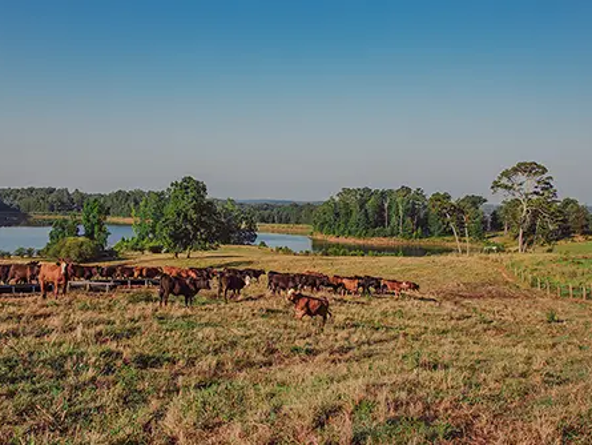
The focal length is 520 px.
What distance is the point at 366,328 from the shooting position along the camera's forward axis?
16684 mm

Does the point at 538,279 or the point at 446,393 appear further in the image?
the point at 538,279

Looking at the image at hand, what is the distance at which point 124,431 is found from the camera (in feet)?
21.7

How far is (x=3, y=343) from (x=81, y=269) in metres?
15.9

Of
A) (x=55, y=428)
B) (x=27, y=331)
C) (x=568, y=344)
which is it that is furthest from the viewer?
(x=568, y=344)

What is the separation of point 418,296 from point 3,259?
36405mm

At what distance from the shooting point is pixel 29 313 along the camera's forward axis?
1436 cm

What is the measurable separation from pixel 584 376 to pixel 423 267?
34.2 meters

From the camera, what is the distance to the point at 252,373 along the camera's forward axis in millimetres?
10251

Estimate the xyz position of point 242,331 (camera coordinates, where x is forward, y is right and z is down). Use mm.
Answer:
(14007, -1450, 2932)

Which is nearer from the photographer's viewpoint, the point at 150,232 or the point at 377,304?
the point at 377,304

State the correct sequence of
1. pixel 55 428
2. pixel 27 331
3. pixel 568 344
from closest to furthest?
1. pixel 55 428
2. pixel 27 331
3. pixel 568 344

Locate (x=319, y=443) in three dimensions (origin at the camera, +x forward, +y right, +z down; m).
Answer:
(6.35, 0.28, 2.67)

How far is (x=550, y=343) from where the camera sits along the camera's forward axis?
16.9m

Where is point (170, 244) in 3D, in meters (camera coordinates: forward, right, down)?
(52.92, -12.92, 2.28)

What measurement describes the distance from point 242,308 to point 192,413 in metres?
11.0

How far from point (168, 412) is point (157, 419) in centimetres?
17

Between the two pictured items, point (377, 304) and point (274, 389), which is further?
point (377, 304)

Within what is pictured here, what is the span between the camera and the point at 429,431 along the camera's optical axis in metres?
7.02

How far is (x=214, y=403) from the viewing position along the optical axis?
798 centimetres

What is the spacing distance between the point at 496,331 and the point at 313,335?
7857 mm

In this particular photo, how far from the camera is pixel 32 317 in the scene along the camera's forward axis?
45.8 ft

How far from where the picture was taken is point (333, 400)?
8.12 m
